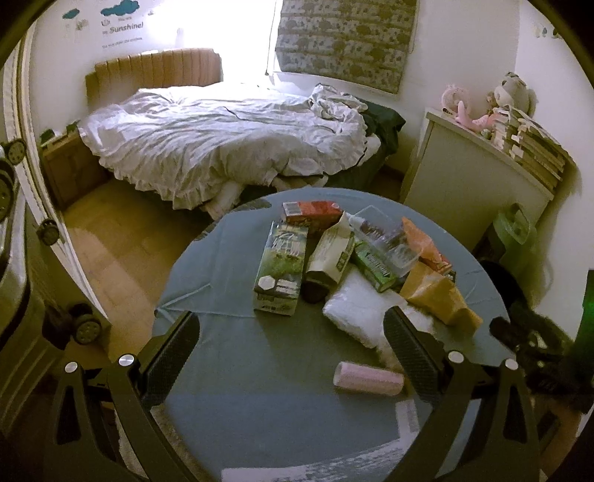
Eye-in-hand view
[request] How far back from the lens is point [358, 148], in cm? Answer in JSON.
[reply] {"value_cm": 99.6}
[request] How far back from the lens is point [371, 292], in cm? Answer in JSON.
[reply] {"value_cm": 26.3}
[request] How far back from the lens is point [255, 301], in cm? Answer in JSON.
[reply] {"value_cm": 24.0}
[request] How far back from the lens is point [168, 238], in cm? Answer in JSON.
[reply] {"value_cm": 102.8}
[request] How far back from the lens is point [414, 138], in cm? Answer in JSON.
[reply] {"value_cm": 154.2}
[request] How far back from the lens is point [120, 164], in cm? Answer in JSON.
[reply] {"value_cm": 93.7}
